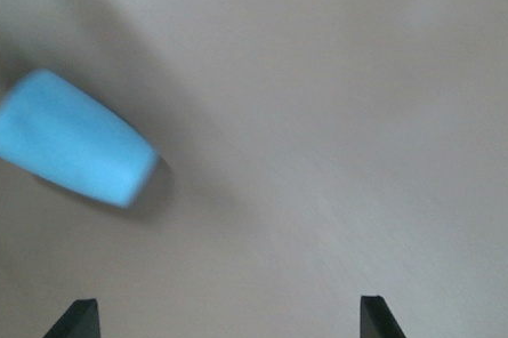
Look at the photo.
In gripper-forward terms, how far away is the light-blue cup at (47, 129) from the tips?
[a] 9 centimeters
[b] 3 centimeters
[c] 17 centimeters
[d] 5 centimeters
c
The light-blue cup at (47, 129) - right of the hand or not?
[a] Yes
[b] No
b
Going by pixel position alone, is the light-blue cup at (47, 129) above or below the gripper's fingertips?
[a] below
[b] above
b
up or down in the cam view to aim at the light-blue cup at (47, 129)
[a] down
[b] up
b
